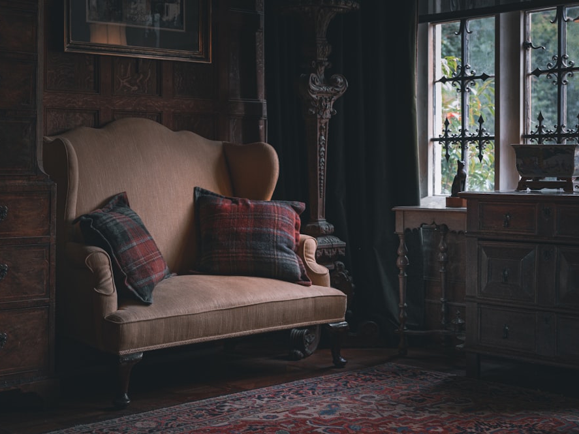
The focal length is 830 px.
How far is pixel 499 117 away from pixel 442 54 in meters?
0.57

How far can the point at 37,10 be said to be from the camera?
3179 millimetres

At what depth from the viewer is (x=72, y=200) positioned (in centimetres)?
346

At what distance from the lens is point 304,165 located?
4.78 m

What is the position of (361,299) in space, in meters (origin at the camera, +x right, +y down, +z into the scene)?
(0.41, 0.47, 4.71)

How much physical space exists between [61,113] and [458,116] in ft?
6.84

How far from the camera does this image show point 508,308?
358 centimetres

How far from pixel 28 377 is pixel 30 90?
1.11m

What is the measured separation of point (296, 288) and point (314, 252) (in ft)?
1.15

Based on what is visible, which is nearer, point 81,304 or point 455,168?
point 81,304

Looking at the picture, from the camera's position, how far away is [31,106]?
3185 mm

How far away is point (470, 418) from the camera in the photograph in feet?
10.1

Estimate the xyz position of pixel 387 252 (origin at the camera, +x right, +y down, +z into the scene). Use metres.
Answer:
(0.54, 0.20, 4.59)

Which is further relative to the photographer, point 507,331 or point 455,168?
point 455,168

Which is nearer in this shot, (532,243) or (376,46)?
(532,243)

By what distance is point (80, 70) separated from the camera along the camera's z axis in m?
3.85

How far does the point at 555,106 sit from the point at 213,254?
1.82 metres

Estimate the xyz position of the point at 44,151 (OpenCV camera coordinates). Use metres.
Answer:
(-1.06, -0.28, 3.56)

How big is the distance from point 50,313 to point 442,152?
2381 mm

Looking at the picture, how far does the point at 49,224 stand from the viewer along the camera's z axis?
321 cm

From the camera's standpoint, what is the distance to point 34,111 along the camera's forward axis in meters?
3.19
